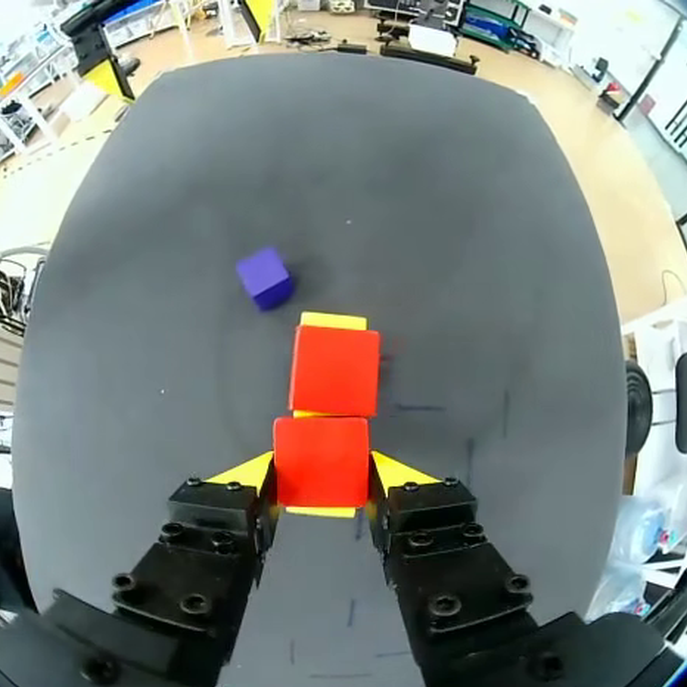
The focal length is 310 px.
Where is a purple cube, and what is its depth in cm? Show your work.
Position in the image: (263, 273)
Endpoints: (252, 254), (279, 305)
Size in the image = sqrt((279 - 252)^2 + (305 - 254)^2) = 58 px
True size: about 4.3 cm
Depth = focal length * true size / size in the image = 310 * 4.3 / 58 = 23.0 cm
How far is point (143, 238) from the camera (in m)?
0.250
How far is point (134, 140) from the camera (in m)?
0.288
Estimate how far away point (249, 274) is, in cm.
21.1
